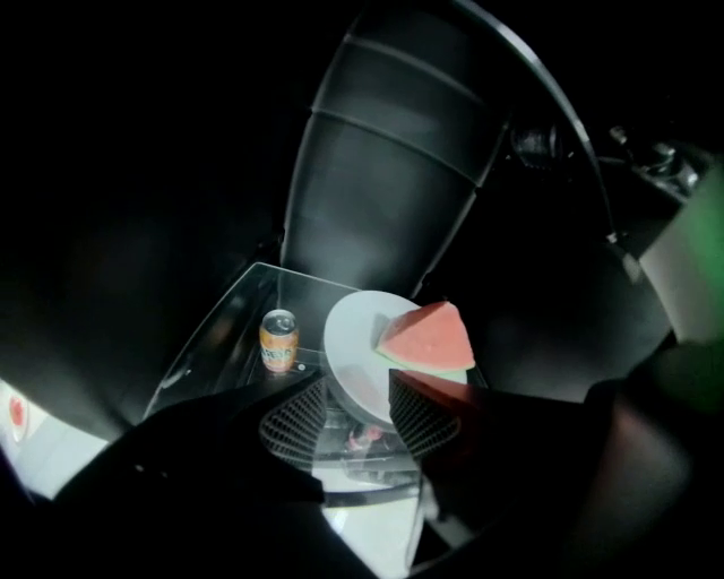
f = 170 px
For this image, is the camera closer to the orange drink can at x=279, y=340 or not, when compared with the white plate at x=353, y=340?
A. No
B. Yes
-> A
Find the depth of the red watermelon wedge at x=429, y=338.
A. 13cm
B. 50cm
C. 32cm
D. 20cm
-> A
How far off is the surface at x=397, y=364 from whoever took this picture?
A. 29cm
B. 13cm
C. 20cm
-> B
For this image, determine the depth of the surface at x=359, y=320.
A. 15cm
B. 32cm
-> A
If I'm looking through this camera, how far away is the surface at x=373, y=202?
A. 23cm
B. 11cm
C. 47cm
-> A
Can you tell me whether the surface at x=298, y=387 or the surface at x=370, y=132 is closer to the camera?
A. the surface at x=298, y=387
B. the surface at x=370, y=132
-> A
